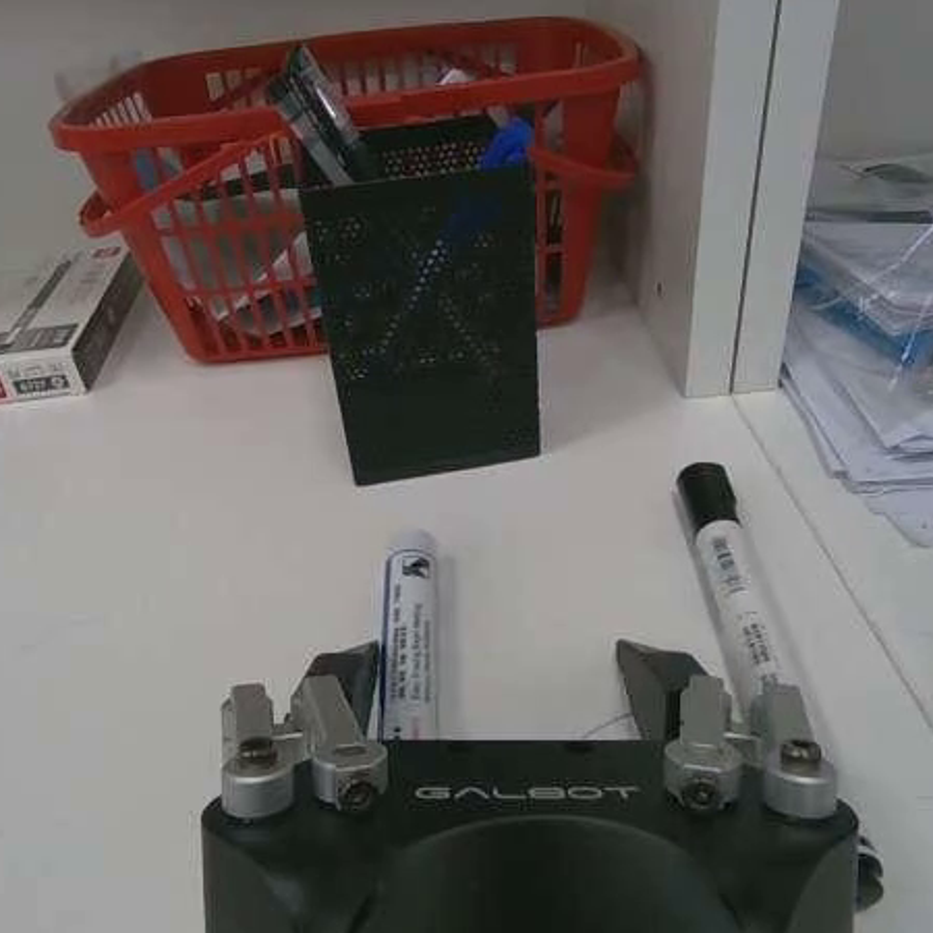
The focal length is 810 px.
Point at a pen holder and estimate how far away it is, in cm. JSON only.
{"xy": [419, 249], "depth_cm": 25.5}
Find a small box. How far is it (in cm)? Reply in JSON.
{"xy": [46, 345], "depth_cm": 37.6}
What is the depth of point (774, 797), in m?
0.119
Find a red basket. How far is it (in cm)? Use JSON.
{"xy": [193, 162], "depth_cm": 32.1}
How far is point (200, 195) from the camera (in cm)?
32.8
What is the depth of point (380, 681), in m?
0.215
